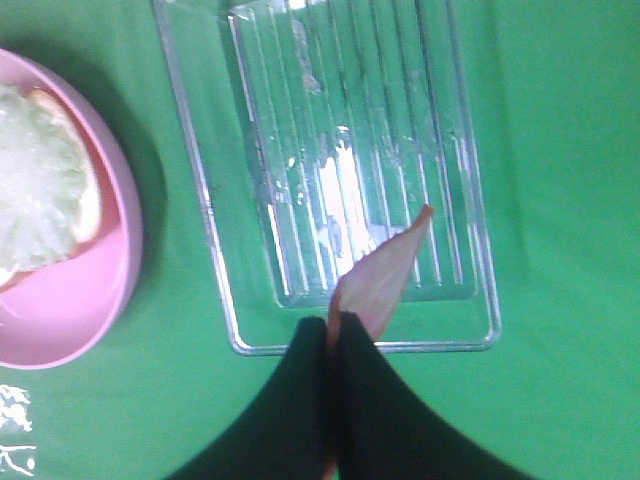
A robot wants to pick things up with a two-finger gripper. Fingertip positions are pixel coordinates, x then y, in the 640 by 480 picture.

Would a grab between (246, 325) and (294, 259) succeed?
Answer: No

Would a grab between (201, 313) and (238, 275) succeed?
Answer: No

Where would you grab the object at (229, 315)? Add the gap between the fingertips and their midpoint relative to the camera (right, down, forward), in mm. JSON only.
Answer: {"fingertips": [[228, 344], [256, 312]], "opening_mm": 31, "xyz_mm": [-48, 65, 305]}

